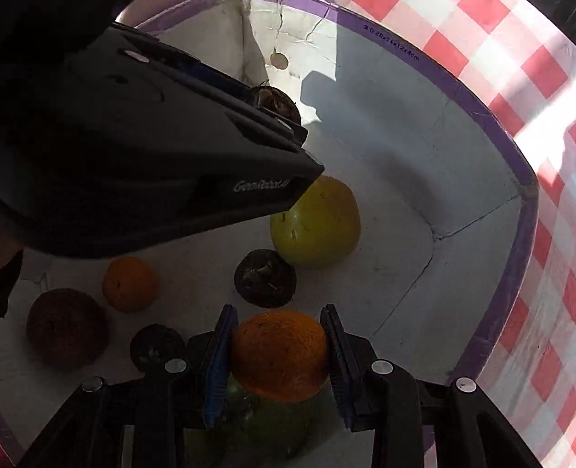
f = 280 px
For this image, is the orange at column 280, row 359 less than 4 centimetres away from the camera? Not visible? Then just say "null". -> No
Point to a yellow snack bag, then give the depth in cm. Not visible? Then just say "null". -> null
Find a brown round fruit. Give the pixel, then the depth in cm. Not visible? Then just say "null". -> column 66, row 327, 13.7 centimetres
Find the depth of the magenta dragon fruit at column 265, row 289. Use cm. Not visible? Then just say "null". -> null
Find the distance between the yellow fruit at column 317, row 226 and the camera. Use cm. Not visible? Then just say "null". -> 15.4 centimetres
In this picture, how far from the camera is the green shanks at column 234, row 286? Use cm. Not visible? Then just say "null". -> null
